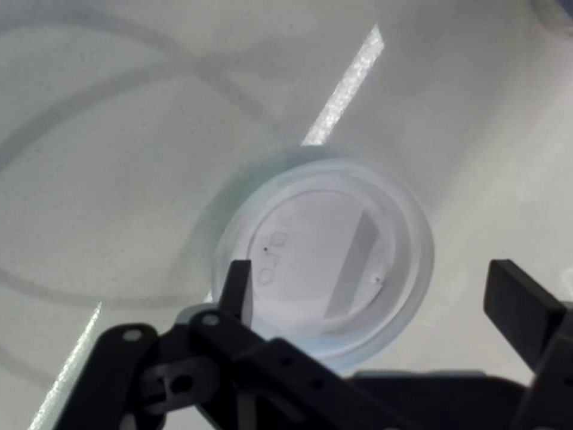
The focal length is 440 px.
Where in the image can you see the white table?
(84, 239)

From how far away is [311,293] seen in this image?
0.192 meters

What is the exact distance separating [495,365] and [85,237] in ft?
0.695

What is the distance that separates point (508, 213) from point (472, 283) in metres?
0.038

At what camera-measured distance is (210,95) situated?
0.519ft

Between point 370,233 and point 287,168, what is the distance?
1.89 inches

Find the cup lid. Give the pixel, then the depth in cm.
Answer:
(317, 250), 18.6 cm

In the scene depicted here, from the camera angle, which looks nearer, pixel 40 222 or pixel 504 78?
pixel 40 222

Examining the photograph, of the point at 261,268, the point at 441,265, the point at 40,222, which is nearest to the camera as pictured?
the point at 40,222

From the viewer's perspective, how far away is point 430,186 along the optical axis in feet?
0.626

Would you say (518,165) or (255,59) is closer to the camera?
(255,59)

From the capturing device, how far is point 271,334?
0.632 feet

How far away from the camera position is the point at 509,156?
19.6 cm

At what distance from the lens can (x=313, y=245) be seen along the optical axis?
18.5 cm

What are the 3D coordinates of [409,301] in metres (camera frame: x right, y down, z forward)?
(0.058, 0.041, 0.206)

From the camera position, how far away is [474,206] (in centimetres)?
19.9

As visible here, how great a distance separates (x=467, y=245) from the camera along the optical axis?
205mm

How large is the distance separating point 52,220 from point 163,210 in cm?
3.9

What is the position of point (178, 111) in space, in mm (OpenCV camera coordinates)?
(-39, -37, 157)
